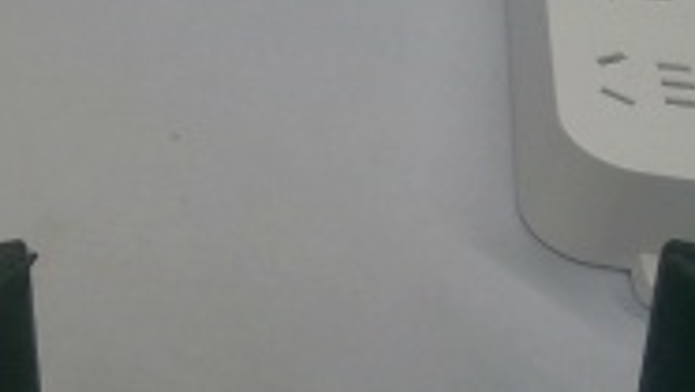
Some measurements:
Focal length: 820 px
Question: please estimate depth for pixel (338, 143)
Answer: Approx. 21.5 cm

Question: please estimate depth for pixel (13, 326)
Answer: Approx. 8.3 cm

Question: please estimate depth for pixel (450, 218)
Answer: Approx. 20.1 cm

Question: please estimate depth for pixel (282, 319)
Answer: Approx. 17.6 cm

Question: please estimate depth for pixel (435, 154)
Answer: Approx. 21.6 cm

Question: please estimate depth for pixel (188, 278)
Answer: Approx. 18.0 cm

